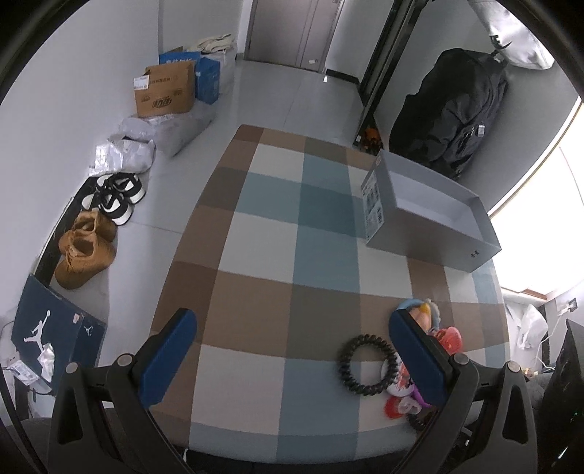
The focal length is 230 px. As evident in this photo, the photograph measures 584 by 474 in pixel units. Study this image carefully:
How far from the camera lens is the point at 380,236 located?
0.208 meters

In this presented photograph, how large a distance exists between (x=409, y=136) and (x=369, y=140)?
0.600m

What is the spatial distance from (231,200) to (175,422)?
20.6cm

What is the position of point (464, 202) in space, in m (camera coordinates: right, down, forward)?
(0.255, -0.069, 0.255)

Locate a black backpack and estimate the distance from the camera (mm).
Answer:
(452, 120), 347 mm

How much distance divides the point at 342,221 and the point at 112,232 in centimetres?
71.9

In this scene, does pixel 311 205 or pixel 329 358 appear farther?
pixel 311 205

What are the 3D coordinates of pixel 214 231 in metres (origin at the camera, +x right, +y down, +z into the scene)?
(-0.070, -0.016, 0.196)

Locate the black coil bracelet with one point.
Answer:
(366, 364)

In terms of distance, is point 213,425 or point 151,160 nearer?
point 213,425

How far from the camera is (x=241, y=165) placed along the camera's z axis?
247 mm

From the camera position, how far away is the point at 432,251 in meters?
0.213

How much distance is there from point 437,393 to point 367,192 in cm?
23.1

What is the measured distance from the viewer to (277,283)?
185mm

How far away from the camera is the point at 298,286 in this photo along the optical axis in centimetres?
18.7

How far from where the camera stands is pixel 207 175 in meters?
0.794

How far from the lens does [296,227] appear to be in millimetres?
218

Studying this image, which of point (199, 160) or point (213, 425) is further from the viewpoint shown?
point (199, 160)

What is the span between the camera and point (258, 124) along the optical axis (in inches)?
41.00

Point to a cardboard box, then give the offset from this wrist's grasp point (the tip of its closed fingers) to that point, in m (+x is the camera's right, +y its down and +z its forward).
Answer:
[164, 91], offset (-0.536, -0.702, 0.533)

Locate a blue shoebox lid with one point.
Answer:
[52,331]
